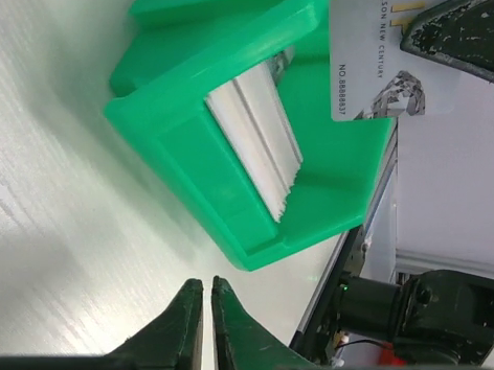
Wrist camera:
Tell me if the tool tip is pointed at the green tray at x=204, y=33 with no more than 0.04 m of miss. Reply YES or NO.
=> NO.
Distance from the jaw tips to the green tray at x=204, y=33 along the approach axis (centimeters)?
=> 5.8 cm.
